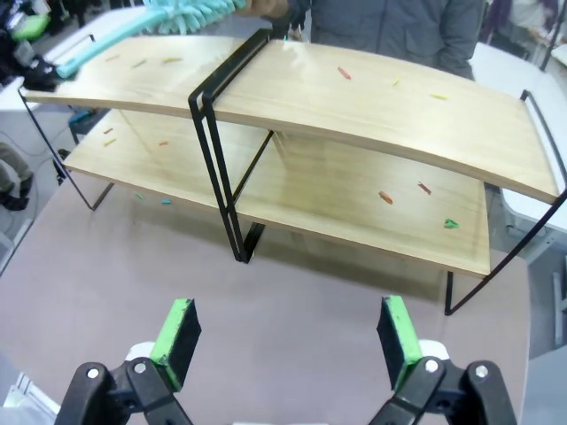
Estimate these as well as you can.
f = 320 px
From the camera's point of view, which is nearer: point (212, 312) or point (109, 69)?
1: point (109, 69)
2: point (212, 312)
1
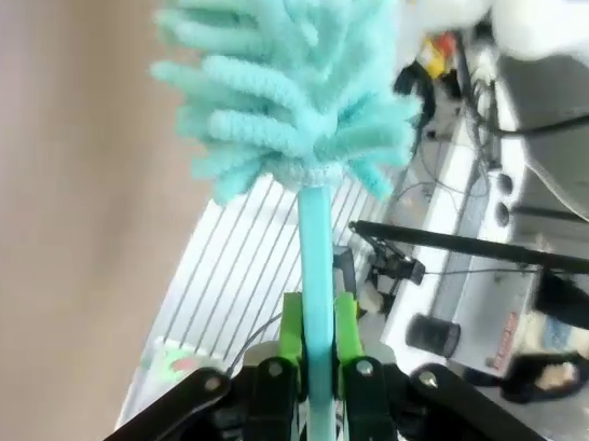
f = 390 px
From the camera's point of view, which is nearer: point (471, 333) or point (100, 349)?
1: point (100, 349)
2: point (471, 333)
1
